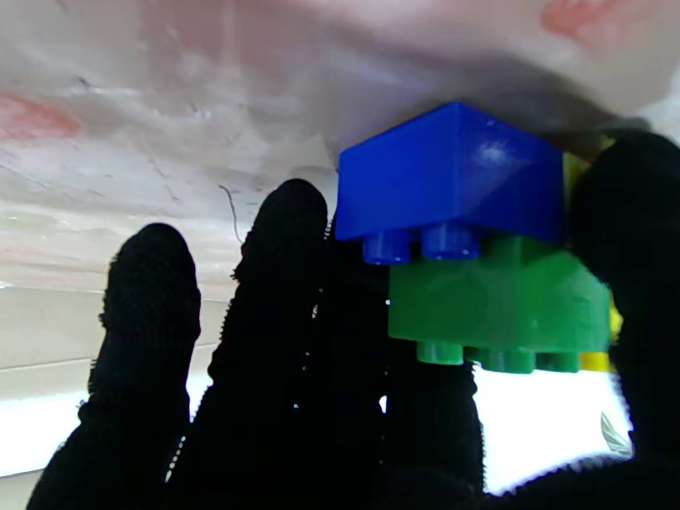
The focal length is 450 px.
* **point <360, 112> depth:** 3 in.
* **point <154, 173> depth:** 4 in.
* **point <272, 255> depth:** 4 in.
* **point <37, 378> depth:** 14 in.
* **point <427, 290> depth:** 3 in.
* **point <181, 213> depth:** 6 in.
